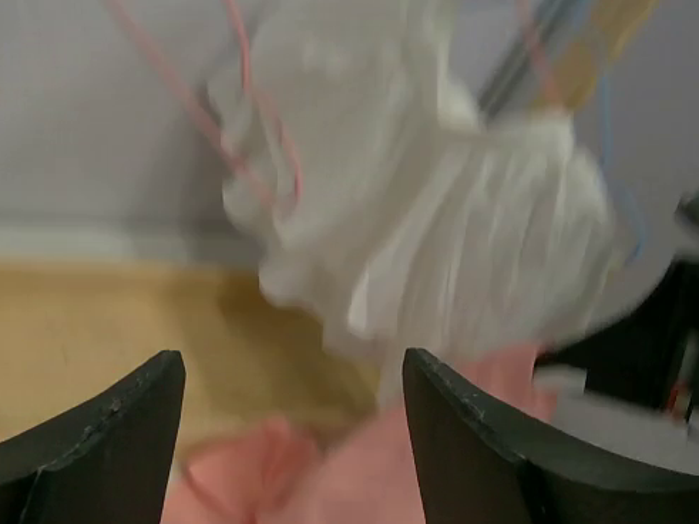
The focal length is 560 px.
The skirt @ (295, 521) is located 0.342 metres from the end effector's fingertips.
